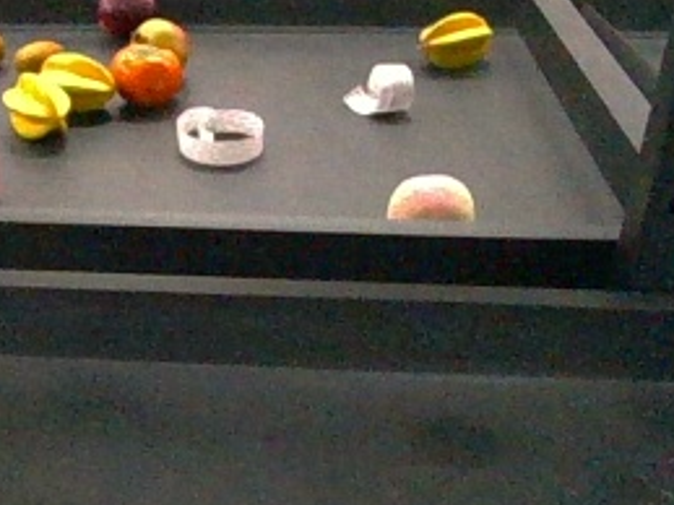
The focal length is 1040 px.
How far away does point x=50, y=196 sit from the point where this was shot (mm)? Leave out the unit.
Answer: 1067
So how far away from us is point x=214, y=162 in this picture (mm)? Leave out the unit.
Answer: 1152
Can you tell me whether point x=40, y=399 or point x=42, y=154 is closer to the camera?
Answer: point x=40, y=399
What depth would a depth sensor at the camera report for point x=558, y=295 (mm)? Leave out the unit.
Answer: 850
